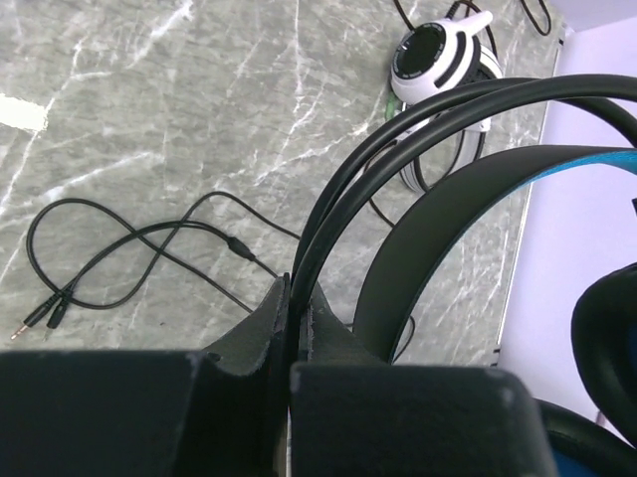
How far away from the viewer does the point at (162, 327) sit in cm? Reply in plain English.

Roughly 37.4 cm from the viewpoint.

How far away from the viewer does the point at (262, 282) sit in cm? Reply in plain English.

Roughly 42.8 cm from the viewpoint.

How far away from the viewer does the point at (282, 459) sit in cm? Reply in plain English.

Roughly 8.0 cm from the viewpoint.

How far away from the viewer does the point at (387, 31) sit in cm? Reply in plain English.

Roughly 46.9 cm from the viewpoint.

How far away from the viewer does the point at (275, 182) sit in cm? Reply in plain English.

Roughly 41.7 cm from the viewpoint.

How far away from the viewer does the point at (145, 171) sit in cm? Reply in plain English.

Roughly 34.2 cm from the viewpoint.

